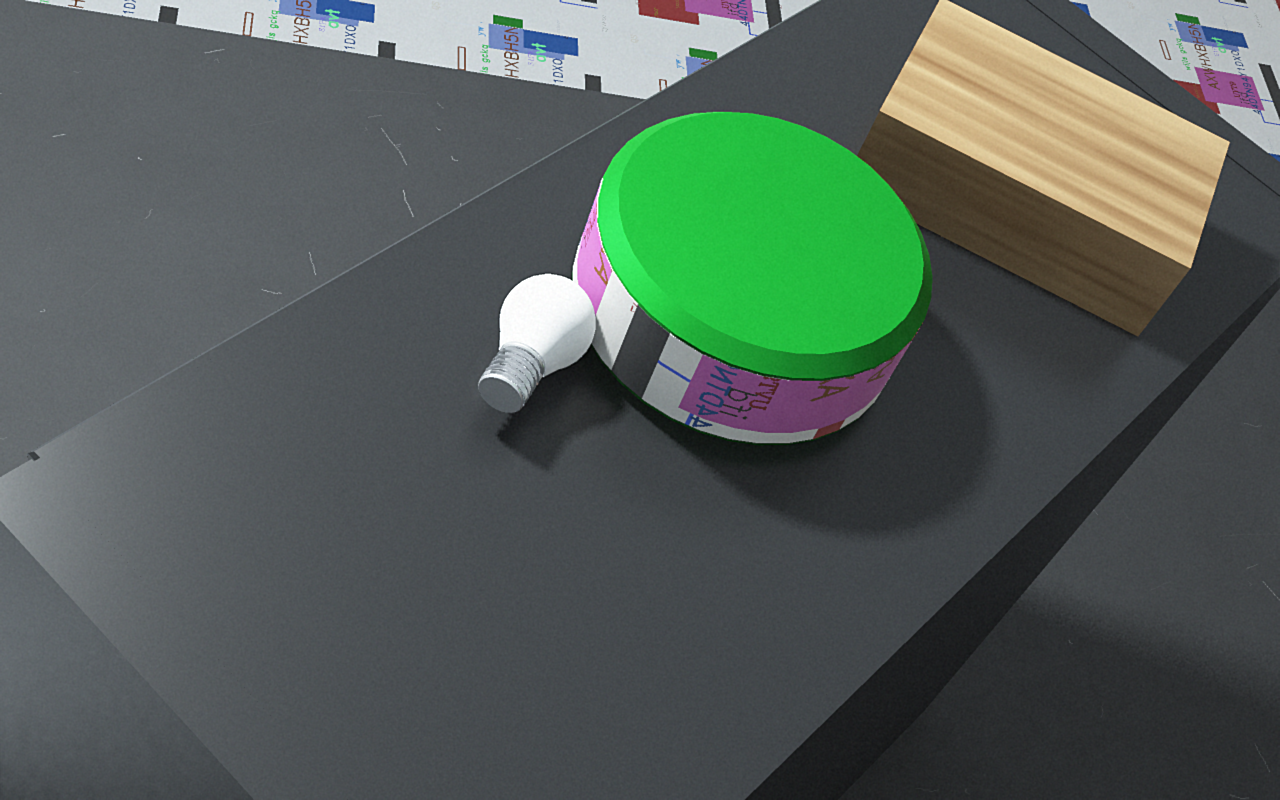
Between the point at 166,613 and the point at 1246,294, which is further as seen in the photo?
the point at 1246,294

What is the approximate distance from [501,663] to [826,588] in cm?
8.1

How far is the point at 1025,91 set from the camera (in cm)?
48.7

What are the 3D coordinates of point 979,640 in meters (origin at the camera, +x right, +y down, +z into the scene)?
(0.137, 0.097, 0.708)

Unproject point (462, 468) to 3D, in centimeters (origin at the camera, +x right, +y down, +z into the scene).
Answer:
(-4.0, 1.6, 39.9)

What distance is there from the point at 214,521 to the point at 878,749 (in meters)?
0.398

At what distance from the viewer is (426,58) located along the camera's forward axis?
2.227m

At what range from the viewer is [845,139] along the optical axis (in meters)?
0.501

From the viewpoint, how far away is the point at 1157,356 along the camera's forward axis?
0.480 metres

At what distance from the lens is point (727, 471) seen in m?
0.418

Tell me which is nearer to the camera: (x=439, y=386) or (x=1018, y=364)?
(x=439, y=386)

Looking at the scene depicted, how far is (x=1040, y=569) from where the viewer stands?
26.59 inches

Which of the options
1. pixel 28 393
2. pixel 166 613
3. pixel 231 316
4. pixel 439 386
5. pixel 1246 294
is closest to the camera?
pixel 166 613

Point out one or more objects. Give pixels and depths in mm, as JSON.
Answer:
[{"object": "bulb", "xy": [537, 338], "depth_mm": 403}, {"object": "can", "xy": [751, 277], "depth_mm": 409}]

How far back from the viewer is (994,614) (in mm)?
646

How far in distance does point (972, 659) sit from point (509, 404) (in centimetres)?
47.0

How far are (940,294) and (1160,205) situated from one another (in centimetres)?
6.4

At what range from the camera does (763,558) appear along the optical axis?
15.96 inches
